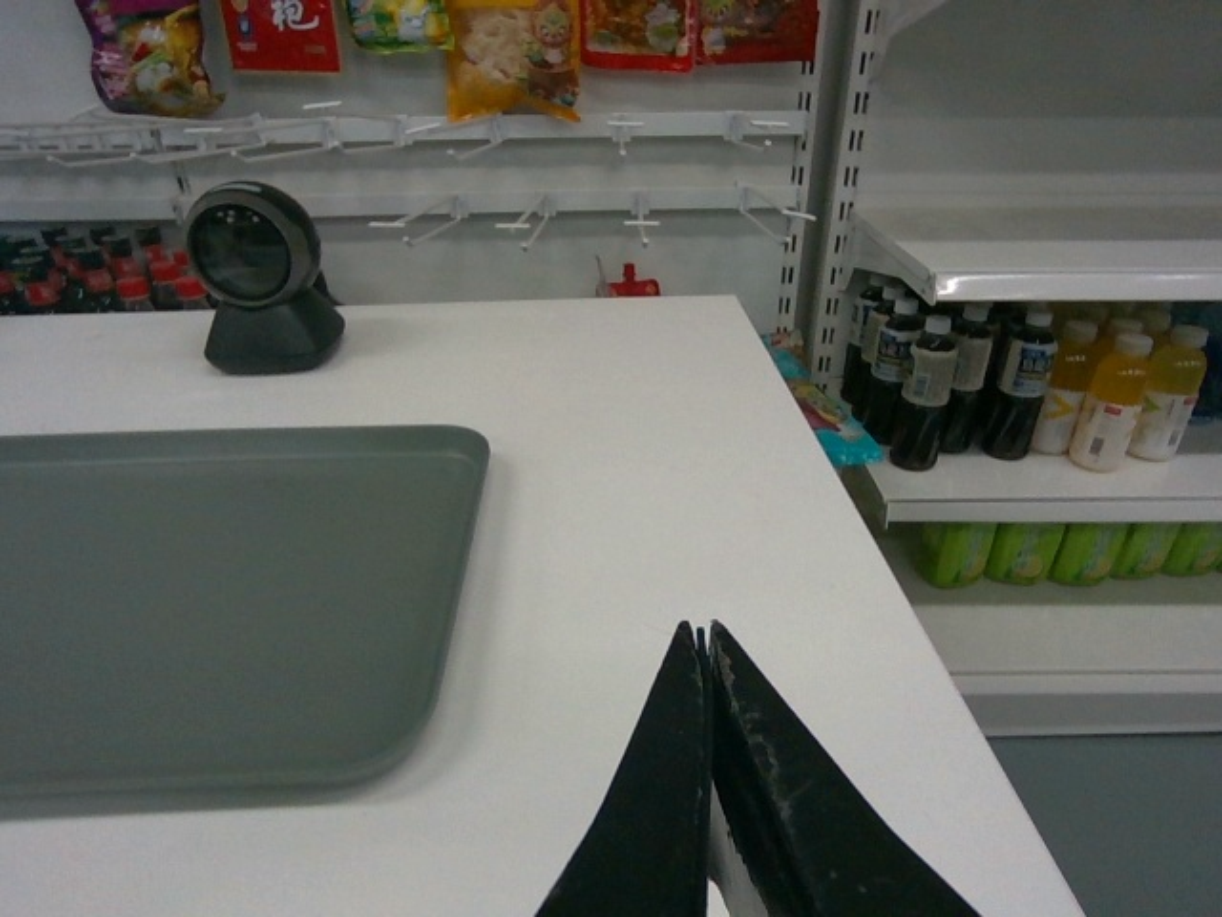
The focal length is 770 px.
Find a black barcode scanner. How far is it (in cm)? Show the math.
Location: (258, 276)
Edges: (247, 181), (280, 373)
Size in the image = √((280 - 247)² + (373 - 181)²) = 195 px
Real size ≈ 13.9 cm
Distance = focal length · real size / size in the image = 770 · 13.9 / 195 = 54.9 cm
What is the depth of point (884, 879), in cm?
6.2
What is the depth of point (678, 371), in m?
0.597
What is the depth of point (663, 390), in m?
0.569
